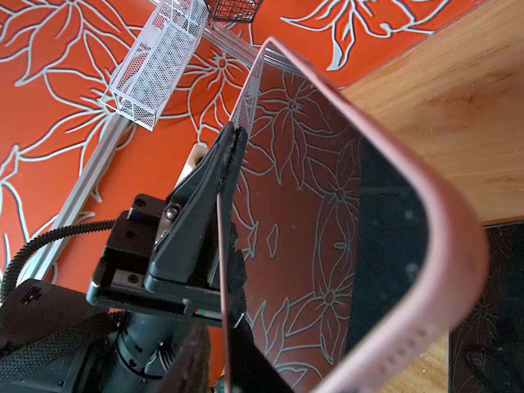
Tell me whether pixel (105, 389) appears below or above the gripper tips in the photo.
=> Below
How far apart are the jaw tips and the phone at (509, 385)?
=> Roughly 22.6 centimeters
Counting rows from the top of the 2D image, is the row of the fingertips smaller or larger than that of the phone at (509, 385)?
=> Smaller
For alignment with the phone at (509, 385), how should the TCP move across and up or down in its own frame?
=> Right by 17.6 centimeters and down by 12.9 centimeters
